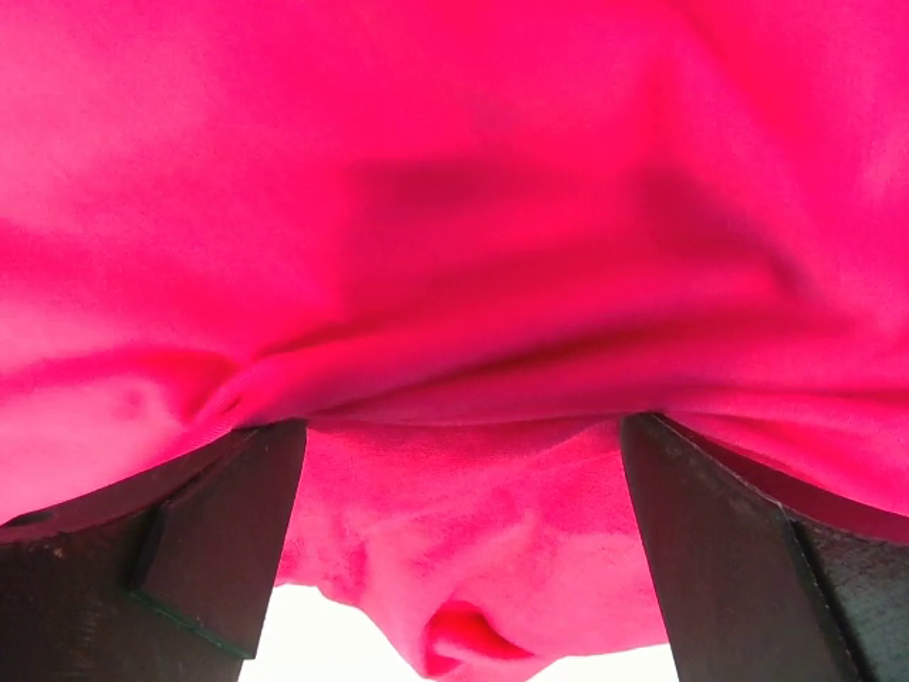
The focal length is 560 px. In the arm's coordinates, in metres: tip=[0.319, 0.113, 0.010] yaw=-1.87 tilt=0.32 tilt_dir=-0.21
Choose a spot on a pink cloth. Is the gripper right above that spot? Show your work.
Pink cloth: pixel (462, 233)
Going straight down, the gripper lands at: (460, 416)
Error right in the image ≈ 0.000 m
Error up in the image ≈ 0.050 m
Image right, in the arm's axes = (cos(yaw), sin(yaw)) = (cos(-1.87), sin(-1.87)) = (-0.295, -0.956)
Image up, in the arm's axes = (-sin(yaw), cos(yaw)) = (0.956, -0.295)
Move = error right × image right + error up × image up = 0.000 × (-0.295, -0.956) + 0.050 × (0.956, -0.295) = (0.048, -0.015) m
New position = tip + move = (0.319, 0.113) + (0.048, -0.015) = (0.367, 0.098) m
Length of the move = √(0.048² + (-0.015)²) = 0.050 m
Lined up (within 0.02 m)? 0.050 ≥ 0.02, so no
